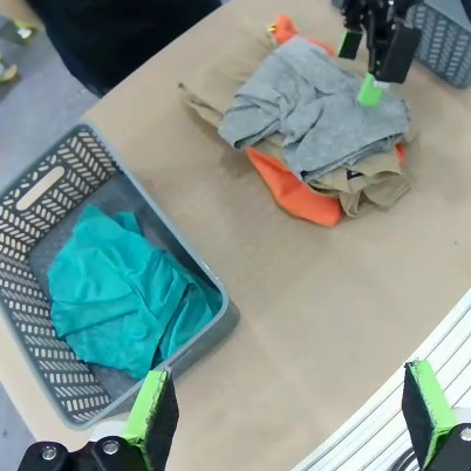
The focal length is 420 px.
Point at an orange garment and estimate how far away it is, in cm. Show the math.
Pixel: (291, 193)
Edges: (256, 170), (338, 221)
Size in pixels = sqrt((338 - 256)^2 + (221 - 170)^2) = 97 px
Actual size ≈ 12.5 cm
Distance from the camera = focal length * actual size / size in pixels = 420 * 12.5 / 97 = 54.1 cm
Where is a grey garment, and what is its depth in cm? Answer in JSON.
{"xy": [301, 97], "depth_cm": 50.1}
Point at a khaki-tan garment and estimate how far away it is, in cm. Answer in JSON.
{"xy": [210, 94], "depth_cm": 53.0}
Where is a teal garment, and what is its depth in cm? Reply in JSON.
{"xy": [129, 306], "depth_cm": 47.5}
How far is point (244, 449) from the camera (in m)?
0.46
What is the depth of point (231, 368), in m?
0.49
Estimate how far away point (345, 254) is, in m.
0.52
